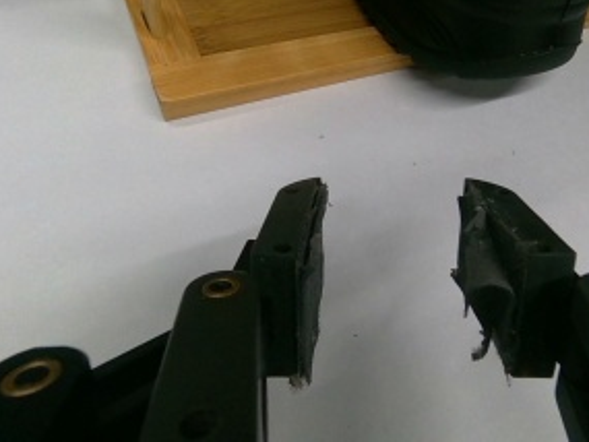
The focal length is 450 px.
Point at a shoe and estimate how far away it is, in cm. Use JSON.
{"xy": [476, 9], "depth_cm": 16.4}
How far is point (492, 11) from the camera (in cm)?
16.3
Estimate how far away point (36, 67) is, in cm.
17.3
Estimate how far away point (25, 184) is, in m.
0.146
